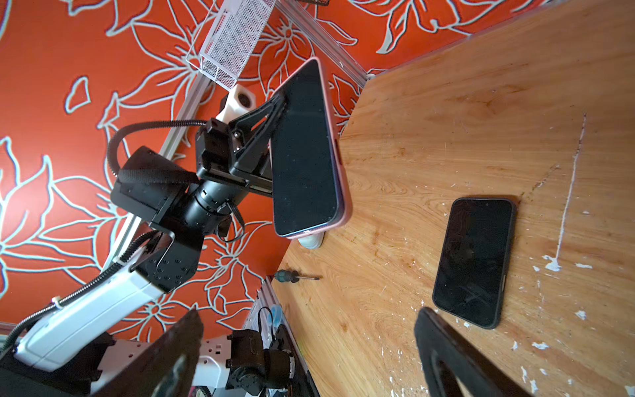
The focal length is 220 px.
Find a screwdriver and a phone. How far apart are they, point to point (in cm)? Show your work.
Screwdriver: at (285, 276), depth ≈ 62.6 cm
Phone: at (479, 235), depth ≈ 29.5 cm
Gap across the image ≈ 33.9 cm
Depth gap = 62.6 - 29.5 = 33.1 cm
Total distance = √(gap across the image² + depth gap²) = √(33.9² + 33.1²) = 47.4 cm
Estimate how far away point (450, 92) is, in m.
0.438
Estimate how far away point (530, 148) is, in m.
0.292
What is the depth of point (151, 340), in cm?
67.4
